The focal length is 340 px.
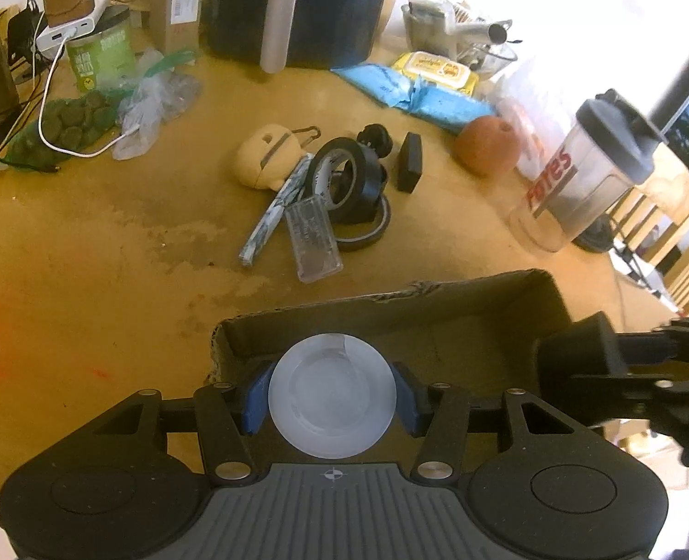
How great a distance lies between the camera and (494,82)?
0.478 meters

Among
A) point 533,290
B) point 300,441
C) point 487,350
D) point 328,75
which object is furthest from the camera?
point 328,75

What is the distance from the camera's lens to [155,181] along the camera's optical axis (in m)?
0.281

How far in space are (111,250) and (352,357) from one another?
0.756ft

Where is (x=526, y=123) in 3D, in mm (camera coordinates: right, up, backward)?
(248, 213, -382)

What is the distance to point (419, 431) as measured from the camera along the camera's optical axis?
95 millimetres

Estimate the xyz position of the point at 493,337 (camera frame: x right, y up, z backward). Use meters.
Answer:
(0.127, -0.048, -0.269)

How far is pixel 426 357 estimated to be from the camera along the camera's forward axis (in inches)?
9.79

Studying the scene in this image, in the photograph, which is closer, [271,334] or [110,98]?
[271,334]

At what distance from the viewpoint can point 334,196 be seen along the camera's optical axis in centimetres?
28.1

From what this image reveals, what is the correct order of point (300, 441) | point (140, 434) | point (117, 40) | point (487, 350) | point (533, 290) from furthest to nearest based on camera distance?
point (117, 40) > point (487, 350) > point (533, 290) > point (300, 441) > point (140, 434)

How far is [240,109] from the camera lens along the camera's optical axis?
0.354m

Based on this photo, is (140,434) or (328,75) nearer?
(140,434)

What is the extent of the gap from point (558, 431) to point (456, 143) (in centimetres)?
37.7

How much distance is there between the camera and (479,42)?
0.372m

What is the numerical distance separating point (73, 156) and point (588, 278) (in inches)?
24.84

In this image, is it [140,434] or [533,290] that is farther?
[533,290]

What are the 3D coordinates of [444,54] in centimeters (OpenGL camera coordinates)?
(16.3, 36.3, -44.4)

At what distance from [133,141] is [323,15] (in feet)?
0.945

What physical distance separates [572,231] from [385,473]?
13.38 inches

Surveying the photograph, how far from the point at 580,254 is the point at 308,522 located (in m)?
0.456

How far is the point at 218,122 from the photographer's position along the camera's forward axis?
33.6 centimetres

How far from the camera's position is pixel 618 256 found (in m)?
0.400
